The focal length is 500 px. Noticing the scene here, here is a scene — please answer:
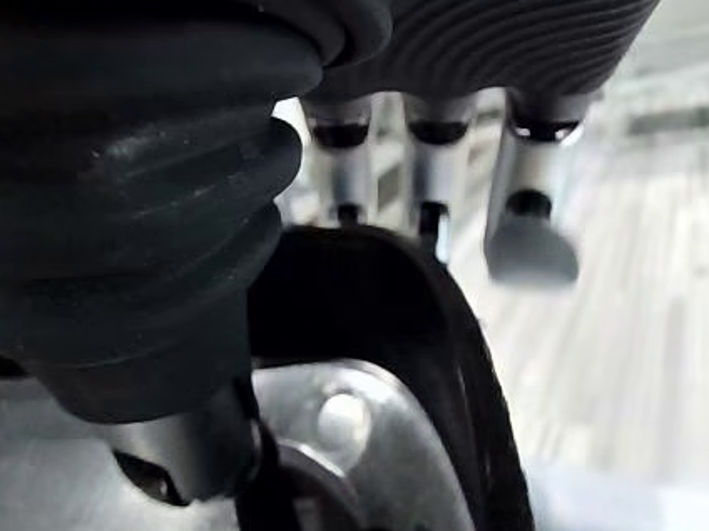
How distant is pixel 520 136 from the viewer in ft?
0.50

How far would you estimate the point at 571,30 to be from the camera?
8.4cm

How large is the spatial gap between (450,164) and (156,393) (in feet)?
0.36

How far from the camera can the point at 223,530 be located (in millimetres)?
112

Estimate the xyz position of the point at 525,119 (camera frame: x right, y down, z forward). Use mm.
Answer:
(49, -41, 146)

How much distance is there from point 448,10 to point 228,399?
0.07 metres

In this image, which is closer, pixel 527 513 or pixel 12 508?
pixel 527 513

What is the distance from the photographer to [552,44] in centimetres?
9.3

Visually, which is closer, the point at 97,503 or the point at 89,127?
the point at 89,127

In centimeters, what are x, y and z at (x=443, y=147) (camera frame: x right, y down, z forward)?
(2.5, -3.3, 14.5)

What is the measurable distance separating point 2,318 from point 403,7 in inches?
2.89

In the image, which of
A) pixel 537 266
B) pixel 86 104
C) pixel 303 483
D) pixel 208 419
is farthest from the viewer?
pixel 537 266

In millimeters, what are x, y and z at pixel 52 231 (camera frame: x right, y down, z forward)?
(-28, -3, 47)

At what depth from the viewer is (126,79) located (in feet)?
0.15

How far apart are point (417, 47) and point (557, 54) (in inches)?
1.03

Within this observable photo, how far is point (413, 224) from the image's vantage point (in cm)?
15.9

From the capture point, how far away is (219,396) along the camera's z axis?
0.07m

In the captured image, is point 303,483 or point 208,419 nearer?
point 208,419

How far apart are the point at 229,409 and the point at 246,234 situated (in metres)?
0.03

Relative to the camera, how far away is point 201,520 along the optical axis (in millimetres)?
115

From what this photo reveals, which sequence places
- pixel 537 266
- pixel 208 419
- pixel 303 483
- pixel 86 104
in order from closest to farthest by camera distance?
1. pixel 86 104
2. pixel 208 419
3. pixel 303 483
4. pixel 537 266

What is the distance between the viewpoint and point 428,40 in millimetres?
97
